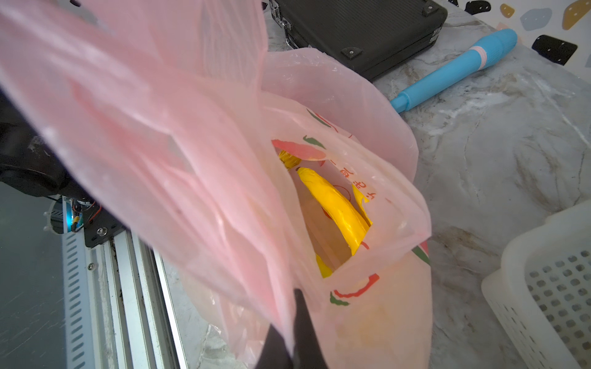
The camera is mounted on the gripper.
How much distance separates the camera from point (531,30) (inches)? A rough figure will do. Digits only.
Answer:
14
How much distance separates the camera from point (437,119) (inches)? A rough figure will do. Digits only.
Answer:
13
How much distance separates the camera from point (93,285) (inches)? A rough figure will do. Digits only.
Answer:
12
